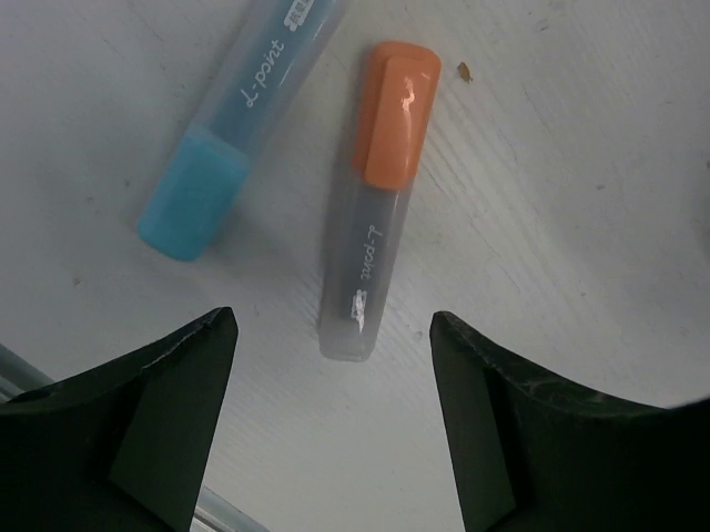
If the wrist camera were aimed at the blue-capped highlighter near 272,55, which way should it pan to aim at the orange-capped highlighter near 403,71, left or right?
right
If this image were projected onto a thin translucent screen, which side of the blue-capped highlighter near 272,55 would the orange-capped highlighter near 403,71 seem to be on, left or right, to someone standing behind the screen?
left
